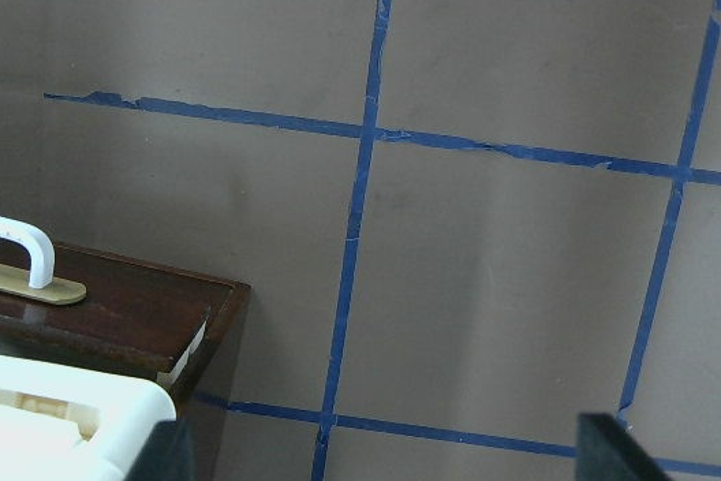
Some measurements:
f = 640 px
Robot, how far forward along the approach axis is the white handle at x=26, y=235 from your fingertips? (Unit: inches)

7.1in

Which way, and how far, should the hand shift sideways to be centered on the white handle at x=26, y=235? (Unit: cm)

17.5cm left

